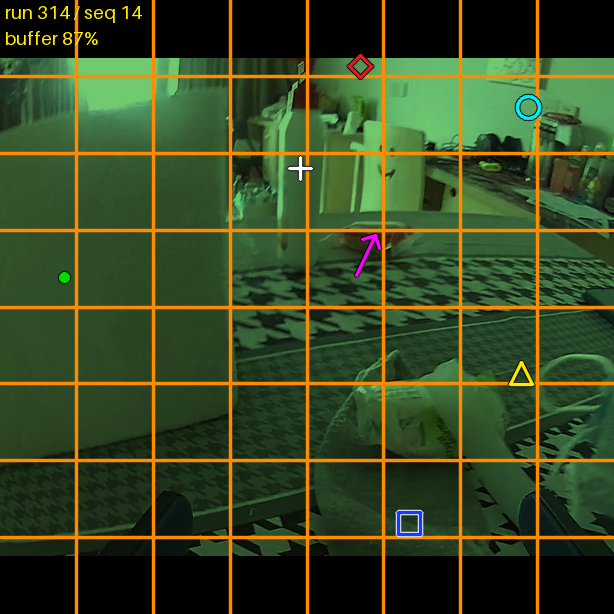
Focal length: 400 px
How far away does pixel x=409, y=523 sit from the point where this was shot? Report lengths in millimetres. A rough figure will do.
approximately 142 mm
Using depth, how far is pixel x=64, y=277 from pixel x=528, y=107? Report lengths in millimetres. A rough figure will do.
approximately 1635 mm
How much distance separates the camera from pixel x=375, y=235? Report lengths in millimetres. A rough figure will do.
approximately 399 mm
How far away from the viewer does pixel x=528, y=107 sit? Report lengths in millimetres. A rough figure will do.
approximately 1230 mm
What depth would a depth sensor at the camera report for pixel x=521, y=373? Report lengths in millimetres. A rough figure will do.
approximately 242 mm
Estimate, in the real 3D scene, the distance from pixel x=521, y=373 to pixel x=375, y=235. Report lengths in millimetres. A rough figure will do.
approximately 211 mm
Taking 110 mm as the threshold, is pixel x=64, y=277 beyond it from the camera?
yes
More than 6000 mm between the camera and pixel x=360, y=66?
no
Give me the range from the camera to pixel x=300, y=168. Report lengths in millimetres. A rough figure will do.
approximately 327 mm
